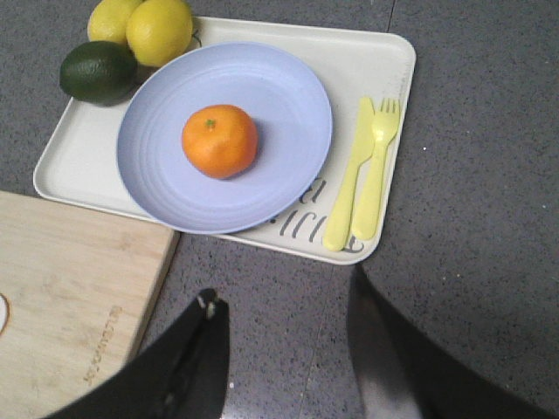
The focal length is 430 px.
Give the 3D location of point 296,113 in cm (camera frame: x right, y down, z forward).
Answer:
(2.1, -9.4, 46.6)

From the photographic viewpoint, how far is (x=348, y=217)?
412mm

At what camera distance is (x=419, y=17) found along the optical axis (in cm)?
49.4

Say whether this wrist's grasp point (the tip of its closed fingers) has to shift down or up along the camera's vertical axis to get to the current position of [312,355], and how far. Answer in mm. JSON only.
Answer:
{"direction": "down", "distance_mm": 103}

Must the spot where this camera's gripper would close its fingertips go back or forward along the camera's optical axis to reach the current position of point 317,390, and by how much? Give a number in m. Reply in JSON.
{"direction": "forward", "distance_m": 0.244}

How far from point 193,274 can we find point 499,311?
27.3 centimetres

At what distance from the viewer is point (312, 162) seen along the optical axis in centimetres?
43.3

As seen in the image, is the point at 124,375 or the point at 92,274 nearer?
the point at 124,375

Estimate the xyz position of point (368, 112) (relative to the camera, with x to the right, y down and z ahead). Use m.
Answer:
(0.095, -0.091, 0.449)

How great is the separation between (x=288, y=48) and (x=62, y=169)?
0.29 metres

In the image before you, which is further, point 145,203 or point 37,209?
point 37,209

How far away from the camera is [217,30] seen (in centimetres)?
53.1

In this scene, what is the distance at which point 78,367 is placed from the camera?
0.39 meters

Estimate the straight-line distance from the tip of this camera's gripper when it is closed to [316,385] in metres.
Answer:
0.28

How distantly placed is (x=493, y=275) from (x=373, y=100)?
8.18 inches

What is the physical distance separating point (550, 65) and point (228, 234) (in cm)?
37.0

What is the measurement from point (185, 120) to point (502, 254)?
1.139ft

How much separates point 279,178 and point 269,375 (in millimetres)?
186

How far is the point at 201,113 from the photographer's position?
41.2cm

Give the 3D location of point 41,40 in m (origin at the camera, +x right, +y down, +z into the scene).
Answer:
(-0.312, -0.210, 0.575)

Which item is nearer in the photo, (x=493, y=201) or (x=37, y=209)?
(x=493, y=201)

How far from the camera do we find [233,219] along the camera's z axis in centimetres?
42.9

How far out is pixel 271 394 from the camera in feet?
1.20

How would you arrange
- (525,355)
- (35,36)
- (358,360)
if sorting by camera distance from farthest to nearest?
(35,36) > (525,355) > (358,360)

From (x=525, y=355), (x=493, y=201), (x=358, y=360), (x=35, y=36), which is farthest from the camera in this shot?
(x=35, y=36)

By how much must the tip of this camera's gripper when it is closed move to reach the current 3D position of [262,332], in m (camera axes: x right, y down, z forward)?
(-0.016, 0.087, 0.270)

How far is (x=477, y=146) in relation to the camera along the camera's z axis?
0.42 meters
